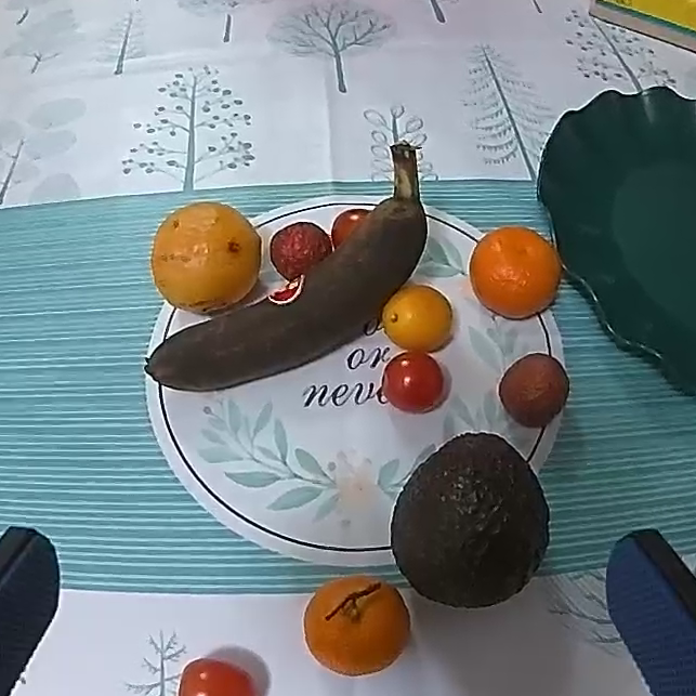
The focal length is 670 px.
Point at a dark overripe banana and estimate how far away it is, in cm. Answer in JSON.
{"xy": [299, 318], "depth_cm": 29.2}
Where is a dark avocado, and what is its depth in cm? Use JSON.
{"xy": [470, 520], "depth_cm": 22.2}
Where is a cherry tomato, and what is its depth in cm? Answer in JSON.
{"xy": [218, 691], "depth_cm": 22.0}
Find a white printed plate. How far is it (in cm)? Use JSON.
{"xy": [264, 459], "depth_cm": 29.2}
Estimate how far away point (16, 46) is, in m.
0.48
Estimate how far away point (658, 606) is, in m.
0.09
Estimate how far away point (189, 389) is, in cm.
29.6
